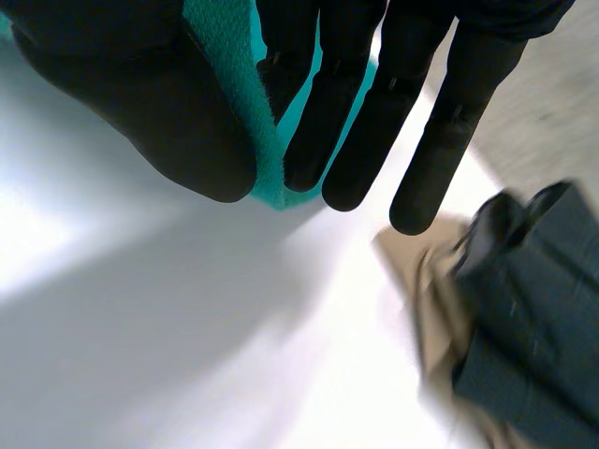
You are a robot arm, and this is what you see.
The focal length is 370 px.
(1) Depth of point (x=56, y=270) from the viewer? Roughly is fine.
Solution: 15 centimeters.
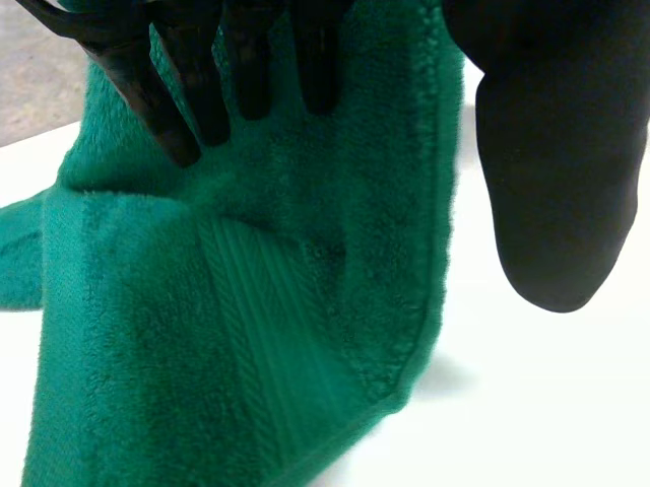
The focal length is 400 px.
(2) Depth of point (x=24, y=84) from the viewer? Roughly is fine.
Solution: 51 centimeters.
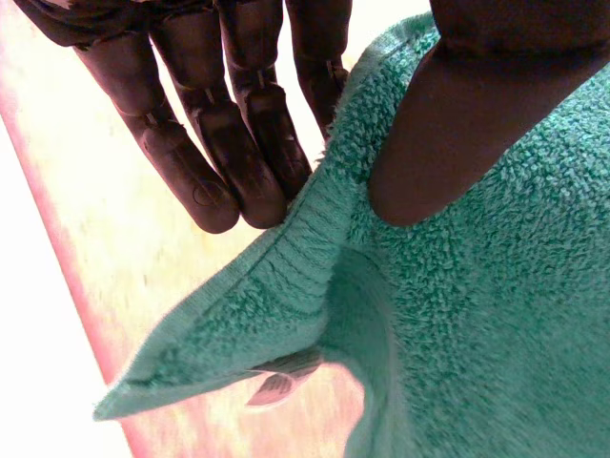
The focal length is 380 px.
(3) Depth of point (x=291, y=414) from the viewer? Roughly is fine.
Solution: 51 centimeters.
